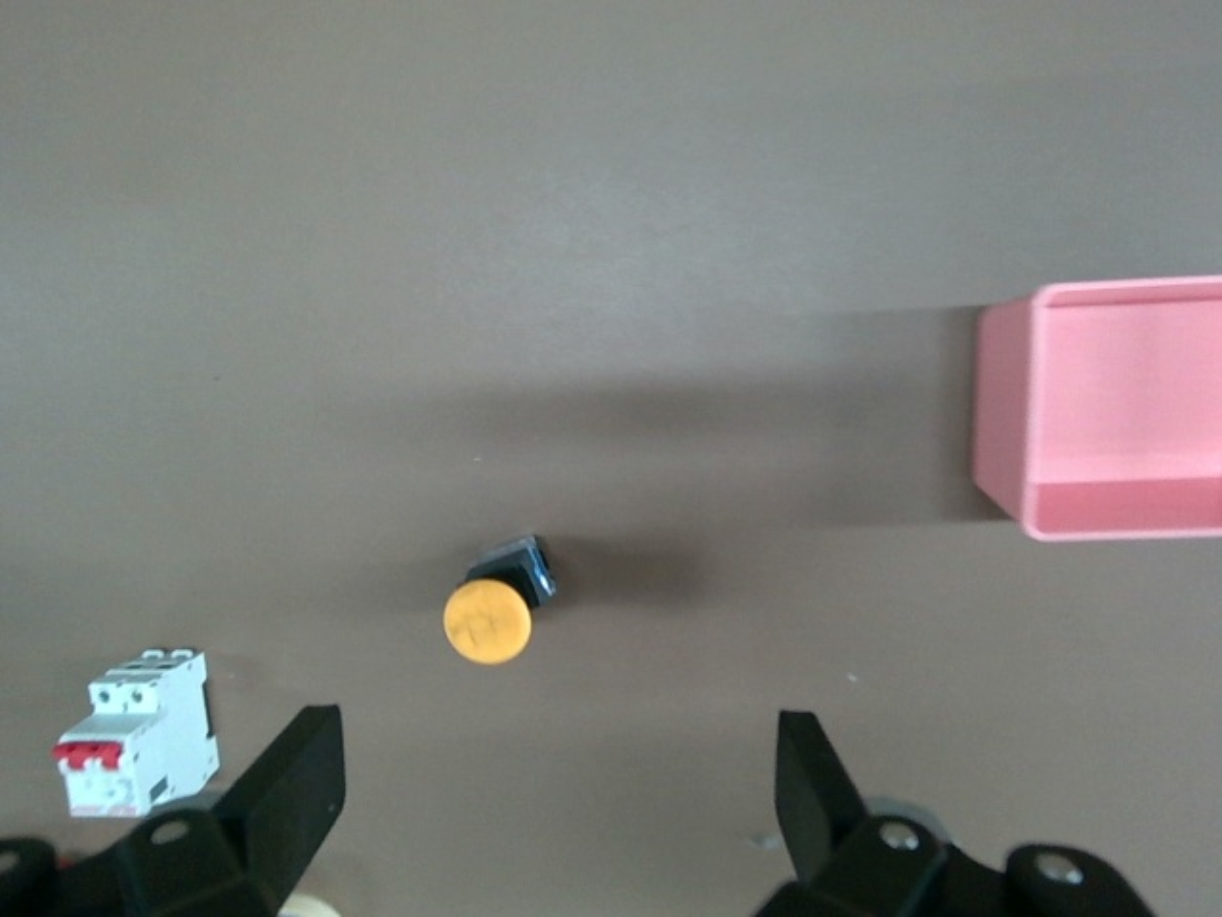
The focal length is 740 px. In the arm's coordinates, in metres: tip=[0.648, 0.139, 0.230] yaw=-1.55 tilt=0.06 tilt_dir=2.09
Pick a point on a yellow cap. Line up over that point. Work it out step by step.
Yellow cap: pixel (485, 610)
Spot straight below the gripper: (615, 509)
Gap right in the picture ≈ -0.054 m
Gap up in the picture ≈ -0.028 m
Picture right, in the arm's axes = (cos(yaw), sin(yaw)) = (cos(-1.55), sin(-1.55)) = (0.021, -1.000)
Picture up, in the arm's axes = (-sin(yaw), cos(yaw)) = (1.000, 0.021)
Move = gap right * picture right + gap up * picture up = -0.054 * (0.021, -1.000) + (-0.028) * (1.000, 0.021) = (-0.029, 0.053) m
Target = tip + move = (0.648, 0.139) + (-0.029, 0.053) = (0.619, 0.192) m
Distance to move = sqrt((-0.029)^2 + 0.053^2) = 0.060 m
Lined up to begin with (within 0.02 m)? 0.060 >= 0.02, so no
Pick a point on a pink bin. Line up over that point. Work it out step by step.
Pink bin: pixel (1096, 373)
Spot straight below the gripper: (615, 509)
Gap right in the picture ≈ 0.246 m
Gap up in the picture ≈ 0.070 m
Picture right, in the arm's axes = (cos(yaw), sin(yaw)) = (cos(-1.55), sin(-1.55)) = (0.021, -1.000)
Picture up, in the arm's axes = (-sin(yaw), cos(yaw)) = (1.000, 0.021)
Move = gap right * picture right + gap up * picture up = 0.246 * (0.021, -1.000) + 0.070 * (1.000, 0.021) = (0.075, -0.245) m
Target = tip + move = (0.648, 0.139) + (0.075, -0.245) = (0.723, -0.106) m
Distance to move = sqrt(0.075^2 + (-0.245)^2) = 0.256 m
Lined up to begin with (within 0.02 m)? 0.256 >= 0.02, so no
